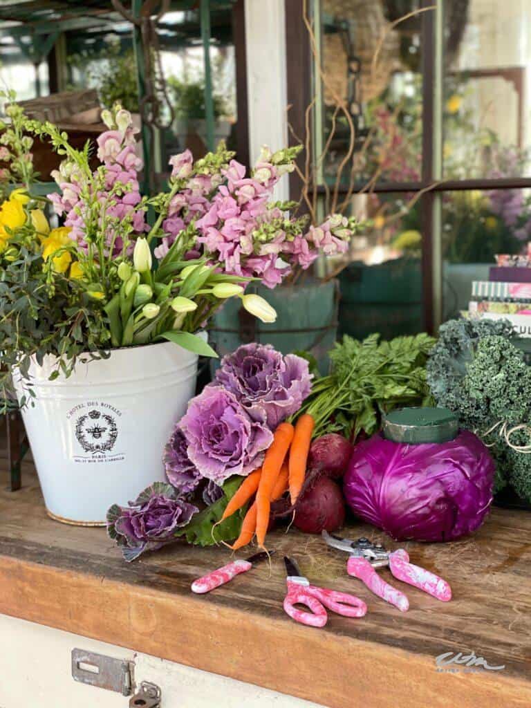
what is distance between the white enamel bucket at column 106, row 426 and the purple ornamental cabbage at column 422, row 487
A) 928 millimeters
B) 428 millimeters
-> B) 428 millimeters
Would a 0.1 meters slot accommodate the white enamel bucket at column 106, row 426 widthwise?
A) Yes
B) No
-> B) No
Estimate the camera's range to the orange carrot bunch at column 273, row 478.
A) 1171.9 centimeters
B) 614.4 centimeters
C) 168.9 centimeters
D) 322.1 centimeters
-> C) 168.9 centimeters
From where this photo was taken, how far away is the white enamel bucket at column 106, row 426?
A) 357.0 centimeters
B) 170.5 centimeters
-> B) 170.5 centimeters
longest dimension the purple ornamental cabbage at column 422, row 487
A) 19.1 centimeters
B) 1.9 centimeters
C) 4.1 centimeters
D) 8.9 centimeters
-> A) 19.1 centimeters
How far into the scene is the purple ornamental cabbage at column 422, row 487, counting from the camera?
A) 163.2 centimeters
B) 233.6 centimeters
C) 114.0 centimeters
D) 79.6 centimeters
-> A) 163.2 centimeters
